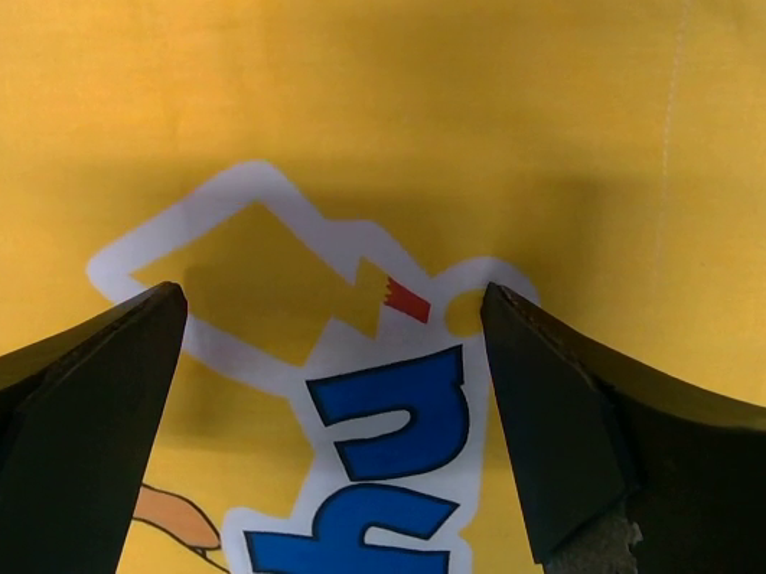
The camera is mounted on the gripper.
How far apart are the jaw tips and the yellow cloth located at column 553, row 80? approx. 0.075 meters
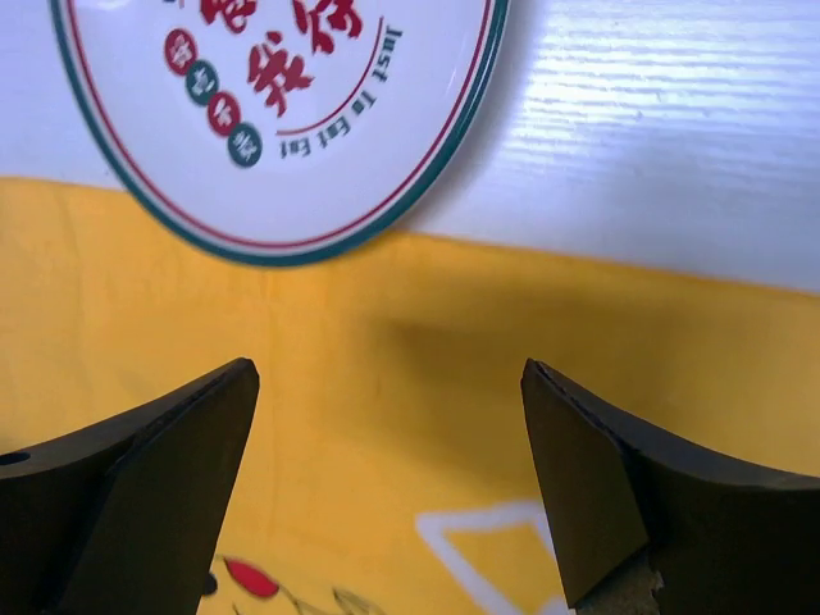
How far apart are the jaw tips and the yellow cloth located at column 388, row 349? approx. 0.064 meters
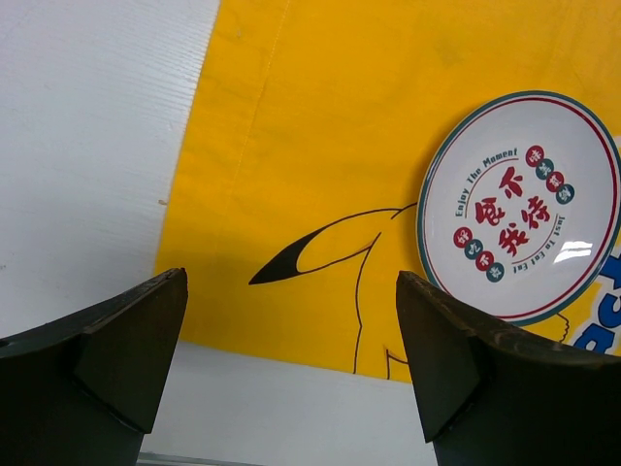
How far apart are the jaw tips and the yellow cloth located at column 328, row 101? approx. 0.182 meters
